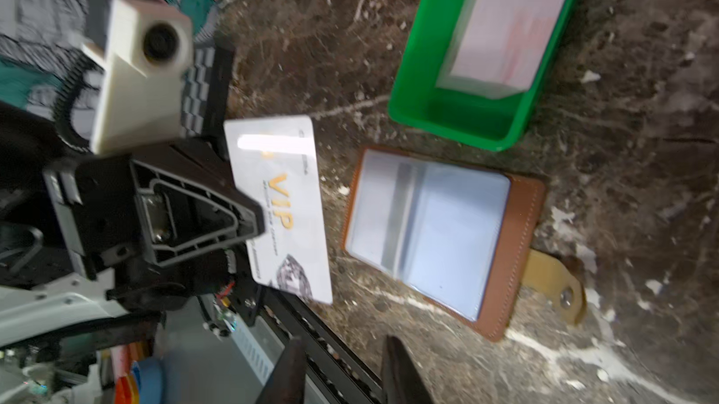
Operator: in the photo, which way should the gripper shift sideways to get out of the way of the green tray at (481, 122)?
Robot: left
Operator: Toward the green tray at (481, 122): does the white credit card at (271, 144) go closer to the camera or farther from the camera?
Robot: farther
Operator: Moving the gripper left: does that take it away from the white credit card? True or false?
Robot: false
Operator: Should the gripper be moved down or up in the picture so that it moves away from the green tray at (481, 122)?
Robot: down
